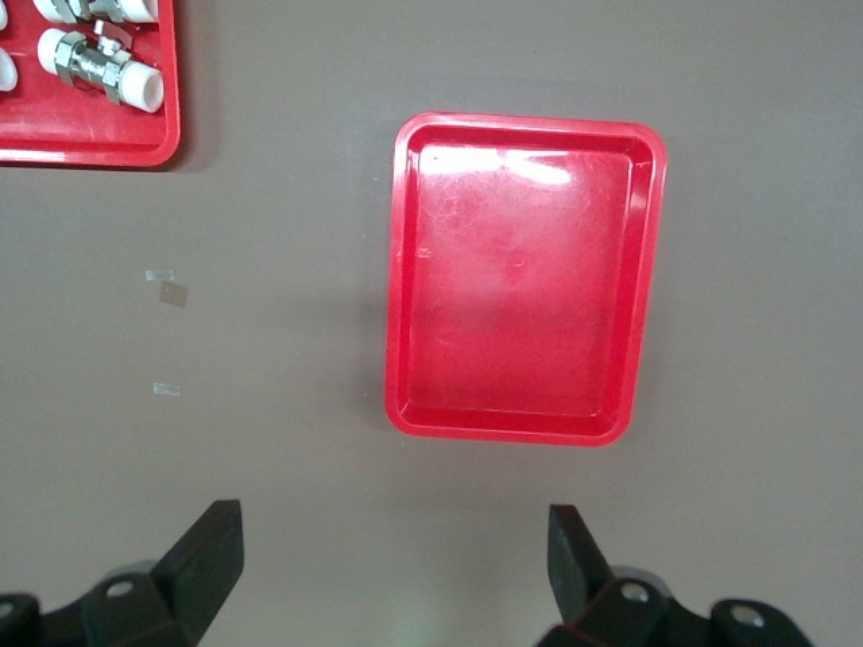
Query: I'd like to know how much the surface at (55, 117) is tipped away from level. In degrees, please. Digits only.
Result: 0
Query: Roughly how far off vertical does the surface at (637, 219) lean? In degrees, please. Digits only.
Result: 25
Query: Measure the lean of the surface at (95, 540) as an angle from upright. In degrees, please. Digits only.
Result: 90
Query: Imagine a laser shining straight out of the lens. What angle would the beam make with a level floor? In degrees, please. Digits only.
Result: 78
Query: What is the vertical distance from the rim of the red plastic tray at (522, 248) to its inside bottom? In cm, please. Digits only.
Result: 2.9
